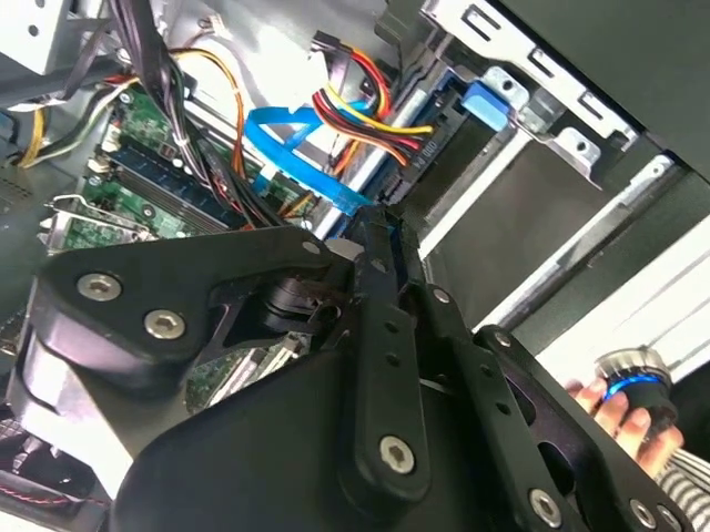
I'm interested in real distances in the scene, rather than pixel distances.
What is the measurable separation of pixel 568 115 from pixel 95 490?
1.222 ft

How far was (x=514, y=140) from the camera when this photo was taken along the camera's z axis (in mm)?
162

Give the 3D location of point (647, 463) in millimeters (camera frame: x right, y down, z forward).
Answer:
(275, 187, 406)

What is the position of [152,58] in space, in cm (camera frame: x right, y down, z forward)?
(-9.0, -9.2, 19.5)

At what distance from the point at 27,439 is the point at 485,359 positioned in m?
0.361

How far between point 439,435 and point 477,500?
13mm

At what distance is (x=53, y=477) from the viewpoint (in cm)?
30.3

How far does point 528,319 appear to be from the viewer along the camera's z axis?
0.584ft

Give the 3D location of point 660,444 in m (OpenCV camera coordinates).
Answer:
(0.279, 0.164, 0.394)

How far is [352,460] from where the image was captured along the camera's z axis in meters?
0.061

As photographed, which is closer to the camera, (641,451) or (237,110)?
(237,110)

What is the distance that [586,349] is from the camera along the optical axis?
41.0 cm

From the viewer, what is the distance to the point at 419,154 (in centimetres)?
15.9

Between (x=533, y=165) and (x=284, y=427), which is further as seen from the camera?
(x=533, y=165)

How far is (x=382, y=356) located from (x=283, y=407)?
2.1cm

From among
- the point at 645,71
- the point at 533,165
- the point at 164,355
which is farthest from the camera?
the point at 533,165

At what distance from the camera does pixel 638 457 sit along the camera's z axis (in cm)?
40.9

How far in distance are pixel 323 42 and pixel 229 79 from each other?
145 millimetres

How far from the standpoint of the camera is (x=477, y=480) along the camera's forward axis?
0.073 metres

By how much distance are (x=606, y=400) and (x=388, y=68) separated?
13.19 inches

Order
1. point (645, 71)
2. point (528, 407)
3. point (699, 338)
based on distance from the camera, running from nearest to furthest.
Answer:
point (528, 407), point (645, 71), point (699, 338)

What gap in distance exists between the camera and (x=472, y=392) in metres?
0.084
